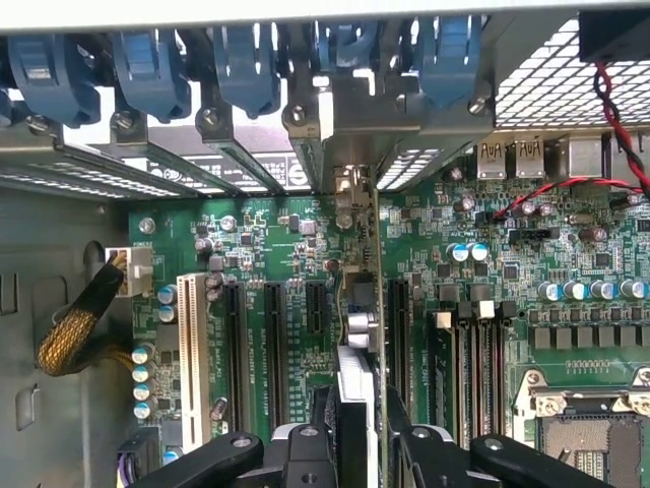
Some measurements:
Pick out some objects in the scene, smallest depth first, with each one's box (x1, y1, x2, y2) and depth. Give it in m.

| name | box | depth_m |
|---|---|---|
| blue plastic latch | [414, 16, 482, 108] | 0.076 |
| blue plastic latch | [112, 29, 191, 123] | 0.078 |
| blue plastic latch | [213, 24, 280, 119] | 0.078 |
| blue plastic latch | [8, 35, 101, 128] | 0.079 |
| blue plastic latch | [318, 21, 378, 71] | 0.081 |
| red cable | [595, 62, 650, 187] | 0.086 |
| red cable | [494, 177, 643, 219] | 0.157 |
| green computer motherboard | [130, 180, 650, 487] | 0.201 |

